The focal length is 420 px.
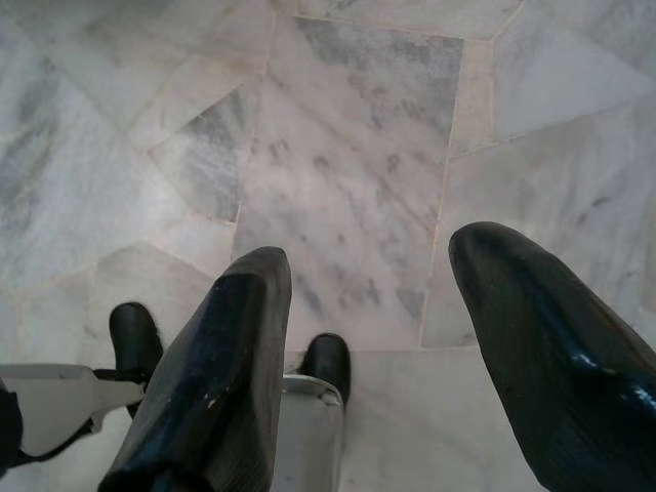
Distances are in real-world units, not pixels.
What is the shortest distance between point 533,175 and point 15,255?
83.8cm

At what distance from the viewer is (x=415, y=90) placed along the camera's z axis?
2.153 feet

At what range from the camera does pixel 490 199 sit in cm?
63.6

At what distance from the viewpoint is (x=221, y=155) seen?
666 mm

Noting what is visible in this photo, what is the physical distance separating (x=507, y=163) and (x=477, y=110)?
9.7 centimetres

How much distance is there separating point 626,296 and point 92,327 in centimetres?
82.7

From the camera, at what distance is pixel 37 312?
26.01 inches

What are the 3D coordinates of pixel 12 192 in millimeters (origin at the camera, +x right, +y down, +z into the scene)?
(-521, -89, 678)

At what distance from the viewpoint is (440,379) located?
619 millimetres

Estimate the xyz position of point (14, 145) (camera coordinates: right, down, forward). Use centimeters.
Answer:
(-52.2, -16.8, 68.4)

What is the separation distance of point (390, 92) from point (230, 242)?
35.0cm

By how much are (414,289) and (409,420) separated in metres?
0.196

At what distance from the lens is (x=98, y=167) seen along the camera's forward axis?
0.674 metres

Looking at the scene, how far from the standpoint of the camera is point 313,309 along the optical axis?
2.102 ft

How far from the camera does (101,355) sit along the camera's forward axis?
0.650 meters

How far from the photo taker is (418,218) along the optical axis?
2.099 feet

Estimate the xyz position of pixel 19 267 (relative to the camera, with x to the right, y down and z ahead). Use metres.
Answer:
(-0.500, 0.035, 0.668)

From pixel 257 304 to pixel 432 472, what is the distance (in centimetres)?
65.9
